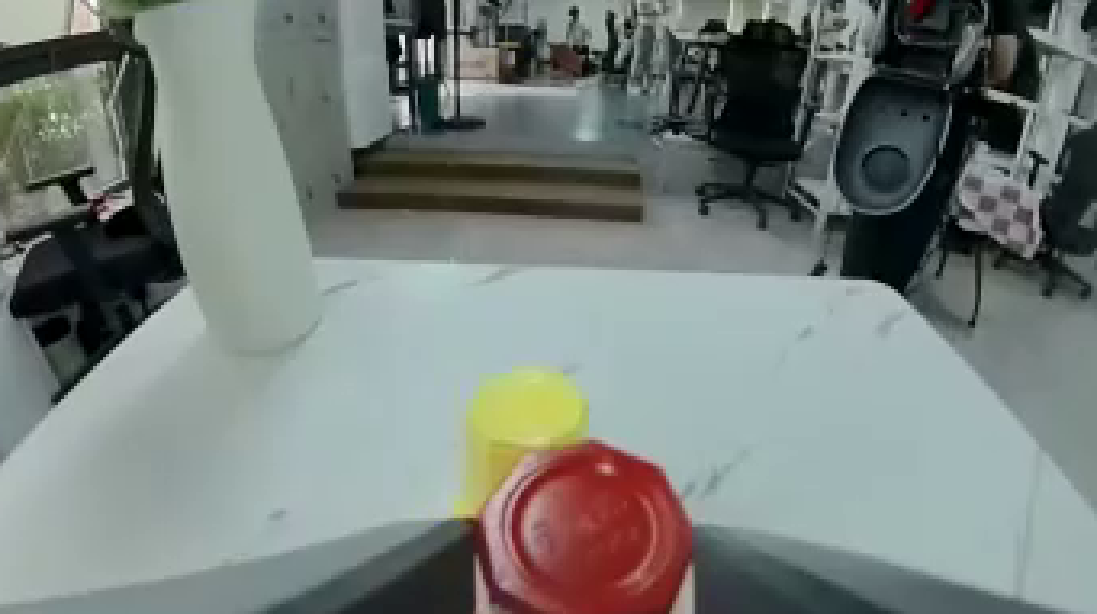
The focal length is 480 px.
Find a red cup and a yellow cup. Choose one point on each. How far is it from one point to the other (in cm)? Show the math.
Red cup: at (583, 580), depth: about 9.5 cm
Yellow cup: at (522, 425), depth: about 18.1 cm
Difference in the image plane: about 2.6 cm
Depth difference = 18.1 - 9.5 = 8.6 cm
Total distance = sqrt(difference in the image plane^2 + depth difference^2) = sqrt(2.6^2 + 8.6^2) = 9.0 cm
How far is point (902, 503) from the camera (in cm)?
23.4
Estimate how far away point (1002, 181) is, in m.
1.57
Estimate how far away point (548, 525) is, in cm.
10.0
